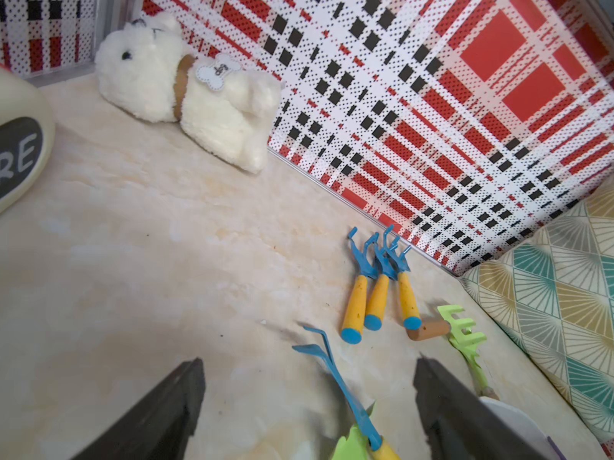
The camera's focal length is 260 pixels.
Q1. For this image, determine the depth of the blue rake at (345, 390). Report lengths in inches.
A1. I'd estimate 9.7 inches.

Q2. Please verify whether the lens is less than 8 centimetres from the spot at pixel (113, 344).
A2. nope

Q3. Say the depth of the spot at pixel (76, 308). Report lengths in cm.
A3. Its depth is about 19.1 centimetres.

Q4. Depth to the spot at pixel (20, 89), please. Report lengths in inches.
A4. I'd say 6.6 inches.

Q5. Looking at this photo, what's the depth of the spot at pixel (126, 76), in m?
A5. About 0.296 metres from the camera.

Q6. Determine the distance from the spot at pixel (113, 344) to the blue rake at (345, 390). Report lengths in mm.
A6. About 198 millimetres.

